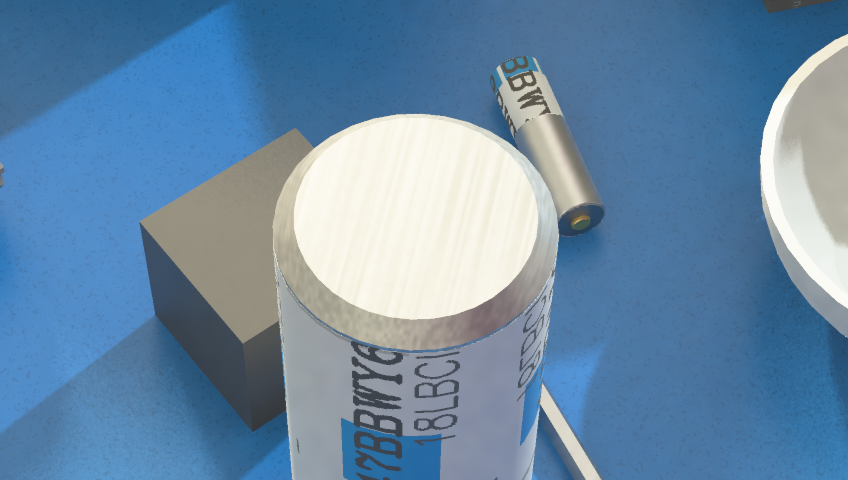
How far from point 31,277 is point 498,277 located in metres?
0.194

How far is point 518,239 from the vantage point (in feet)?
1.308

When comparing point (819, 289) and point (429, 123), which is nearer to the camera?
point (429, 123)

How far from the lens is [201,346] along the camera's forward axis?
1.723ft

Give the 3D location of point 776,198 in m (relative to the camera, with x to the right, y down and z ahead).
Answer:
(0.084, -0.010, 0.519)

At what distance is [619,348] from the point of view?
1.780 ft

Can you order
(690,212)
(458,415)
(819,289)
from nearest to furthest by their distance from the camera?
(458,415)
(819,289)
(690,212)

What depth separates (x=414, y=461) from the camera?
1.393ft

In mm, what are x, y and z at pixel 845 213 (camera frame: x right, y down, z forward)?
(108, -7, 561)

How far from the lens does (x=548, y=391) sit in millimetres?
530

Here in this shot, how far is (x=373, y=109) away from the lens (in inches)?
22.95

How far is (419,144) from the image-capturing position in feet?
1.346

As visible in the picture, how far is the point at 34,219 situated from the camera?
1.844 ft

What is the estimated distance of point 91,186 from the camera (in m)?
0.568

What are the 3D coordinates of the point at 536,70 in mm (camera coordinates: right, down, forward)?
(30, -45, 574)

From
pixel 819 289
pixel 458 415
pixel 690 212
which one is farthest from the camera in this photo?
pixel 690 212

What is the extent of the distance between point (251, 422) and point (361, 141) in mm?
133

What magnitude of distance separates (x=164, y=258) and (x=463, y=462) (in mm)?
114

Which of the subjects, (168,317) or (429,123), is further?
(168,317)

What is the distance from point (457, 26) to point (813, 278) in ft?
0.462

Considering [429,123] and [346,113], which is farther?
[346,113]

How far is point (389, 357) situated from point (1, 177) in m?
0.188
